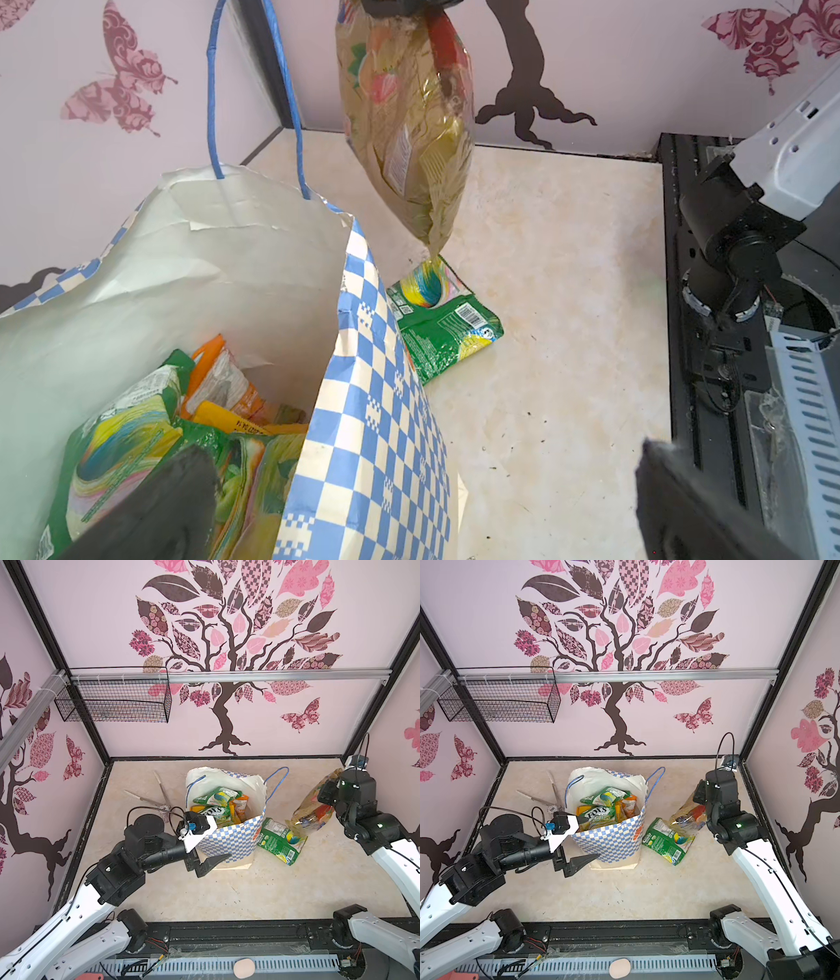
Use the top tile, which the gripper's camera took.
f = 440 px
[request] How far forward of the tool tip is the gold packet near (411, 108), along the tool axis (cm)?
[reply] 29.1 cm
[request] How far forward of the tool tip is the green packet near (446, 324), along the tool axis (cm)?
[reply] 31.5 cm
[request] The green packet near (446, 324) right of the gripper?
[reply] Yes
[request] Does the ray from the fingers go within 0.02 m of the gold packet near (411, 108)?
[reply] Yes
